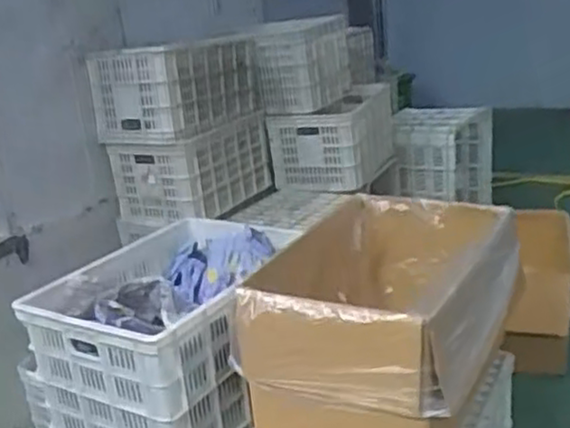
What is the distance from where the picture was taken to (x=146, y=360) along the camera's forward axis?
4.751 feet

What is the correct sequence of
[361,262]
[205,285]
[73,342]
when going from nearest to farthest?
[73,342]
[361,262]
[205,285]

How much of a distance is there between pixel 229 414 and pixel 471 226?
2.473ft

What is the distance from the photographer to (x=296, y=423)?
1385 mm

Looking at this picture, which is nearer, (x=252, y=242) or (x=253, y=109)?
(x=252, y=242)

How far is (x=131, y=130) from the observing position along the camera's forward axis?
2357 mm

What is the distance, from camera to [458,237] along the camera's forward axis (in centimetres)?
179.1

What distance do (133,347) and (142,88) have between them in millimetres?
1092

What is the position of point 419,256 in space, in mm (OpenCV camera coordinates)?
(347, 112, 1829)

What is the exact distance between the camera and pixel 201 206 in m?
2.381

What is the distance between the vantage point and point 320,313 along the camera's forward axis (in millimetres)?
1265

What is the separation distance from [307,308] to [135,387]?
0.475 m

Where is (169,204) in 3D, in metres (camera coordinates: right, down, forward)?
(-0.393, -0.031, 2.397)

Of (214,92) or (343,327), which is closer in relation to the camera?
(343,327)

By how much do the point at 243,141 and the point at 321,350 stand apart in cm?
150.4

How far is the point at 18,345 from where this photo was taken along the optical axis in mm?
2096

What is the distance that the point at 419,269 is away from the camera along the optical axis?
72.31 inches

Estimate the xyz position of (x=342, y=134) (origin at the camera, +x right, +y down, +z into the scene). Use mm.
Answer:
(211, -287, 2621)

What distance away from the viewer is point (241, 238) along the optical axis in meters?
2.054

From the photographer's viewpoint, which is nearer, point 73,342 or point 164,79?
point 73,342

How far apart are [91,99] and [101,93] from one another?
46 mm

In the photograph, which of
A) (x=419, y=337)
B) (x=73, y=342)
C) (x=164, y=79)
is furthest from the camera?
(x=164, y=79)

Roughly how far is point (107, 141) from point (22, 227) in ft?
1.337
